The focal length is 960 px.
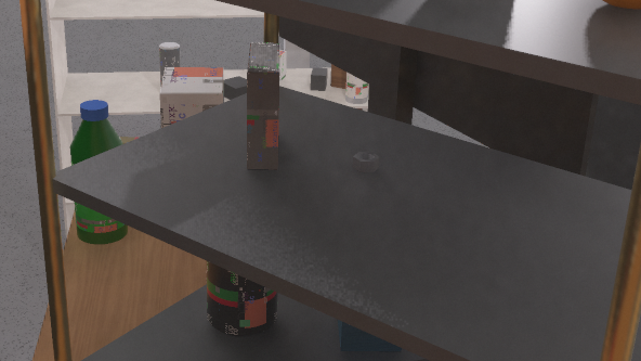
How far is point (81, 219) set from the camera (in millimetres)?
1074

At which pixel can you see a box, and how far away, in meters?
[263,106], 0.771 meters

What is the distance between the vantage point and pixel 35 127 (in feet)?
2.45

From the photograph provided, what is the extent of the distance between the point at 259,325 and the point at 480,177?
0.847 ft

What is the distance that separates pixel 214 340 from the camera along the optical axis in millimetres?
905

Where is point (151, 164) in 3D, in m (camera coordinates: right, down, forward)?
(-0.141, -0.014, 0.799)

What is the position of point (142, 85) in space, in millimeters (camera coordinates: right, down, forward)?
(-479, -256, 2570)

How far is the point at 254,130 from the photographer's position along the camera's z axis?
0.78 metres

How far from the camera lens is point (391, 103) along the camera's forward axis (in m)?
1.12

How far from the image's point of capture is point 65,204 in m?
2.48

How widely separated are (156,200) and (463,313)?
10.27 inches

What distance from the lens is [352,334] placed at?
2.917 ft

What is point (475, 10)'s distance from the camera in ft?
1.80
